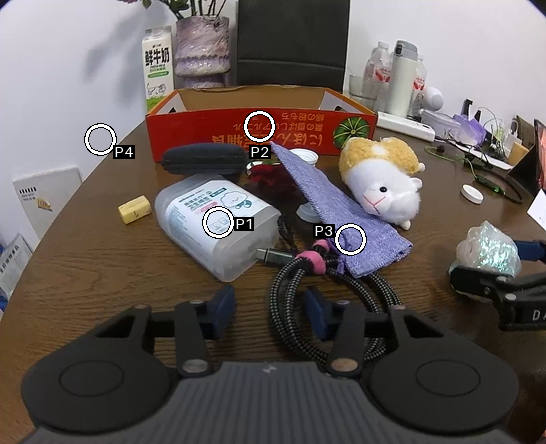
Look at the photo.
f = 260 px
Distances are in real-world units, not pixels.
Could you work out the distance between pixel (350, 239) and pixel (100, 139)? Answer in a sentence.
A string stretched from pixel (350, 239) to pixel (100, 139) would measure 818 mm.
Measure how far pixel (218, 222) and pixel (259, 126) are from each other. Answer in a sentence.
The distance of pixel (218, 222) from pixel (259, 126) is about 203 mm.
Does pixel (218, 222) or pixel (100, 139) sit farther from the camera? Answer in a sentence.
For pixel (218, 222) versus pixel (100, 139), the deeper object is pixel (100, 139).
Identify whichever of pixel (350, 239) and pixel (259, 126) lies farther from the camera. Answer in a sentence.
In this photo, of pixel (350, 239) and pixel (259, 126), the more distant one is pixel (259, 126).
